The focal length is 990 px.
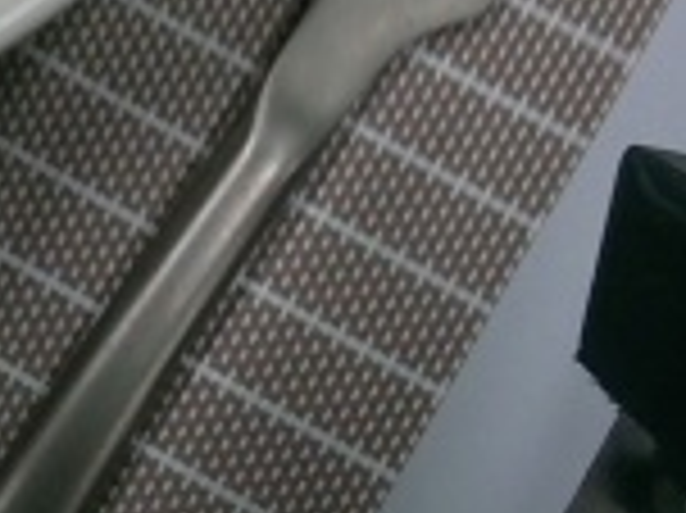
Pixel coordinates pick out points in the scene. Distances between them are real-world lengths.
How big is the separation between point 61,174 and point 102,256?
1.2 centimetres

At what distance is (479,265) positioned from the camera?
139 mm

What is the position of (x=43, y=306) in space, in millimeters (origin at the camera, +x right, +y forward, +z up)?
(-40, 127, -7)

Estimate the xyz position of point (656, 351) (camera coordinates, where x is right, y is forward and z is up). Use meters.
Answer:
(0.027, 0.097, -0.008)

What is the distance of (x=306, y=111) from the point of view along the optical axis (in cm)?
12.9

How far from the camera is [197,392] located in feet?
0.43

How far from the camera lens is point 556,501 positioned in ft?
0.46

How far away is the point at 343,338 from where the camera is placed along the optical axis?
5.32 inches

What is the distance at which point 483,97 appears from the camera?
0.458 ft

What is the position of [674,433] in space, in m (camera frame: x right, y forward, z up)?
(0.028, 0.096, -0.015)

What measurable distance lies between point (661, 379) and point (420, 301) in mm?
45

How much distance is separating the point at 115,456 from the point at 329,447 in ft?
0.09

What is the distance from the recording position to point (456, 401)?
13.8 cm

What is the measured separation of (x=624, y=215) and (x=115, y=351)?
0.203 feet

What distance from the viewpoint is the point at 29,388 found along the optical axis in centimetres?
12.6

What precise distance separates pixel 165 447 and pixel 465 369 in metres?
0.04

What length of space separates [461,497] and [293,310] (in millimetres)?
33

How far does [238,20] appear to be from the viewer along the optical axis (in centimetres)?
13.4
